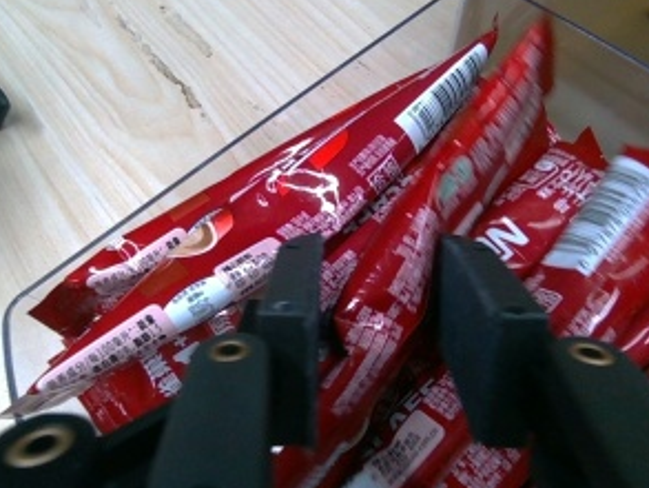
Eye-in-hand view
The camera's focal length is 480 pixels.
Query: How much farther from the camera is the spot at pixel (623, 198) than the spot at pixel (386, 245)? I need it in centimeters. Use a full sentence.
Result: Along the viewing axis, the spot at pixel (623, 198) lies beyond the spot at pixel (386, 245) by 2.2 cm.
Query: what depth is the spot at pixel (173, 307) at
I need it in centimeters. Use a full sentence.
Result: The scene depth at the spot at pixel (173, 307) is 10.0 cm.
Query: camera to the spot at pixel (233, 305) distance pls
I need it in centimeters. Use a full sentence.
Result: The distance between the camera and the spot at pixel (233, 305) comes out to 10.8 cm.
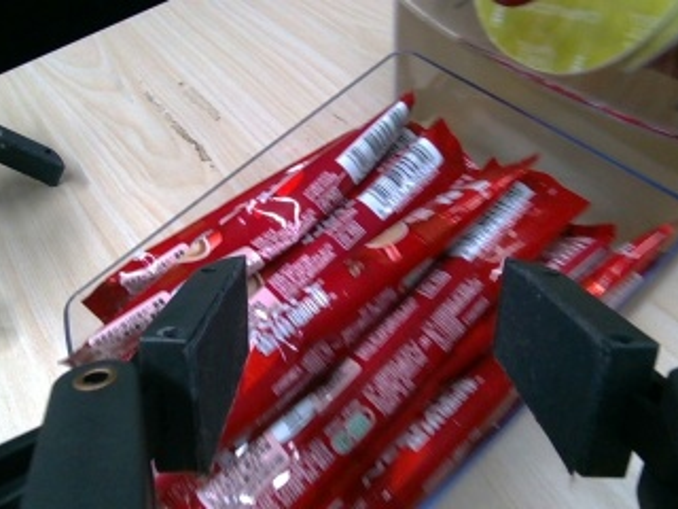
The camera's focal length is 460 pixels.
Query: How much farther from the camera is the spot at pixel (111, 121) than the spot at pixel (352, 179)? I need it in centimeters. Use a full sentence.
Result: Along the viewing axis, the spot at pixel (111, 121) lies beyond the spot at pixel (352, 179) by 14.1 cm.
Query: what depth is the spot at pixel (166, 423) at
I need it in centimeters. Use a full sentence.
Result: The scene depth at the spot at pixel (166, 423) is 6.8 cm.
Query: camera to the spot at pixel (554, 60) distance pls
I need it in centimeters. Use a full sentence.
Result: The distance between the camera and the spot at pixel (554, 60) comes out to 12.6 cm.
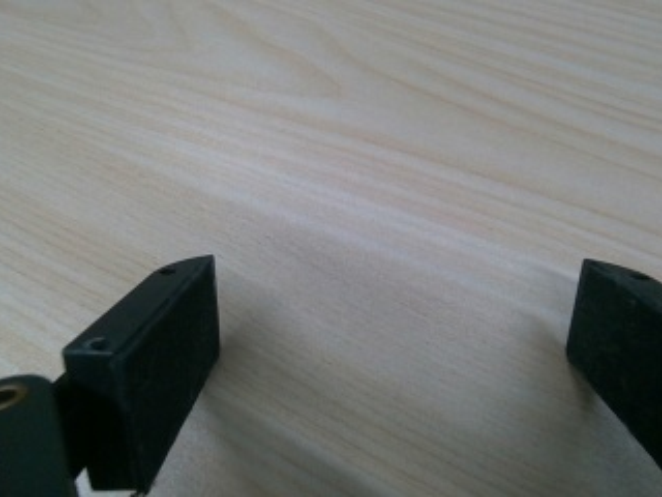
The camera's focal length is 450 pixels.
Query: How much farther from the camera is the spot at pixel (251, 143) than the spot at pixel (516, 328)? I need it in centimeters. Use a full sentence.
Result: Along the viewing axis, the spot at pixel (251, 143) lies beyond the spot at pixel (516, 328) by 2.8 cm.
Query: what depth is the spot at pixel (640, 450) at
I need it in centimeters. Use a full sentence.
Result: The scene depth at the spot at pixel (640, 450) is 9.3 cm.
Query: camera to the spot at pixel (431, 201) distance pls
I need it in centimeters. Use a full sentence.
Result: The distance between the camera and the spot at pixel (431, 201) comes out to 12.3 cm.
